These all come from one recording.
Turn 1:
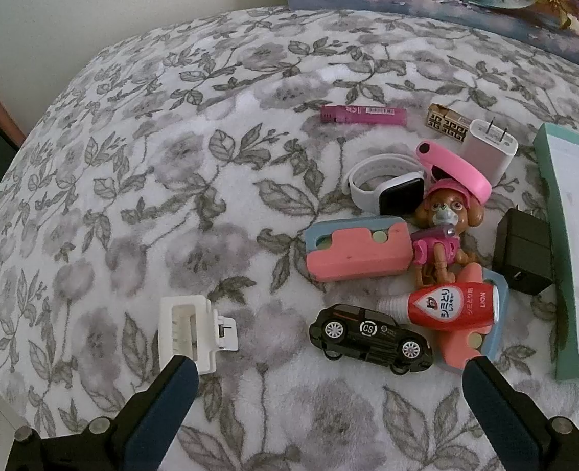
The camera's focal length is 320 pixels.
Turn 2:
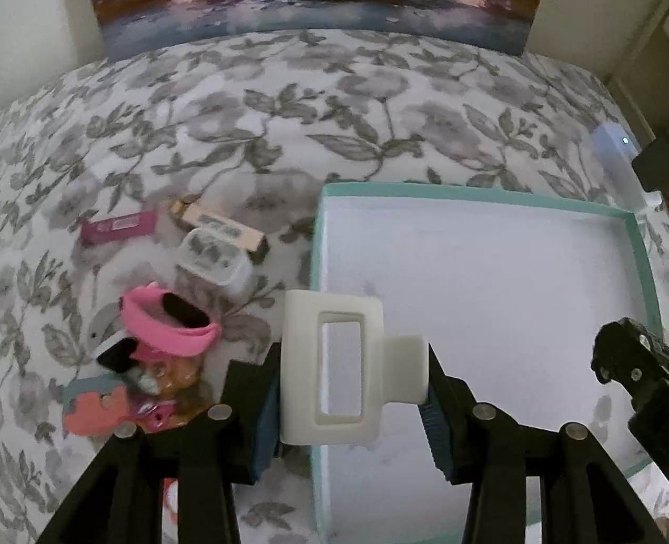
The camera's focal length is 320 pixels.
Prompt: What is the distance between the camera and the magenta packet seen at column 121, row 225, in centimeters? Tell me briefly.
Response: Depth: 21.7 cm.

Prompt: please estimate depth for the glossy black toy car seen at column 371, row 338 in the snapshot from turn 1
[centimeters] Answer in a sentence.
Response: It's 16.1 cm away.

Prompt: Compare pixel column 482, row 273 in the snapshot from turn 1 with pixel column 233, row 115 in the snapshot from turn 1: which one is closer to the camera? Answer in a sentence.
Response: Pretty sure it's pixel column 482, row 273 in the snapshot from turn 1.

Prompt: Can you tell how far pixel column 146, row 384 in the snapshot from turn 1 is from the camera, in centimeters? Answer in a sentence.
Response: Pixel column 146, row 384 in the snapshot from turn 1 sits about 20.1 cm away.

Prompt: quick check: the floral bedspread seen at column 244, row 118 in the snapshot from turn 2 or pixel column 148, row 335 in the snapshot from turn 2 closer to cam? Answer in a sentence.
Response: Pixel column 148, row 335 in the snapshot from turn 2 is closest.

